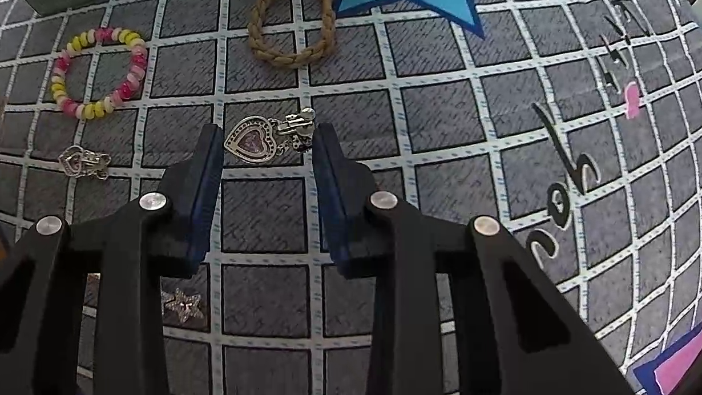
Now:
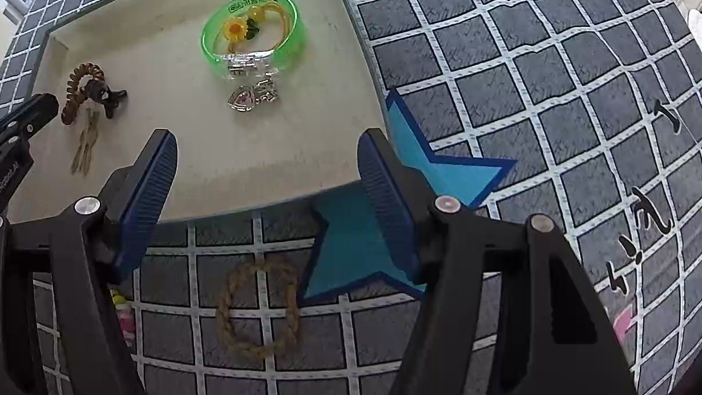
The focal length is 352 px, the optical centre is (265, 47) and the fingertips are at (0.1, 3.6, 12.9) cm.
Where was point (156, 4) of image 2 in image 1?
out of view
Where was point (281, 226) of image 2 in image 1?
out of view
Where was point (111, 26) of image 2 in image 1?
out of view
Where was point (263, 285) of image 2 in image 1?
[297, 1]
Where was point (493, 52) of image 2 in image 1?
out of view
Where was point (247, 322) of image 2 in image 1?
[280, 37]
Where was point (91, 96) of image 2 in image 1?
out of view
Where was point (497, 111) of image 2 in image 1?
out of view
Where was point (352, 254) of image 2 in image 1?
out of view
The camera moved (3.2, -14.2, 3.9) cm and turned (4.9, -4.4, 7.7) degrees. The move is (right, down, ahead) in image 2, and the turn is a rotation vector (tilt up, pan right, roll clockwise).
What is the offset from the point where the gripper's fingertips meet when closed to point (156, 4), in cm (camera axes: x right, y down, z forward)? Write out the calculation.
Same point in image 1: out of view, so can't triangulate
Depth ≈ 30.9 cm
Right of the camera ≈ -10.0 cm
Down from the camera ≈ -3.9 cm
Offset = (right, down, depth) - fingertips = (-10.0, -3.9, 30.9) - (0.1, 3.6, 12.9) = (-10.1, -7.5, 18.0) cm
If I closed now, would that point be between the fingertips? no
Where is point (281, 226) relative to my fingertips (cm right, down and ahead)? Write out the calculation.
Same point in image 1: out of view, so can't triangulate
Depth ≈ 17.8 cm
Right of the camera ≈ 0.9 cm
Down from the camera ≈ 10.0 cm
Offset = (right, down, depth) - fingertips = (0.9, 10.0, 17.8) - (0.1, 3.6, 12.9) = (0.8, 6.4, 4.9) cm
If I closed now, would that point be between the fingertips? no
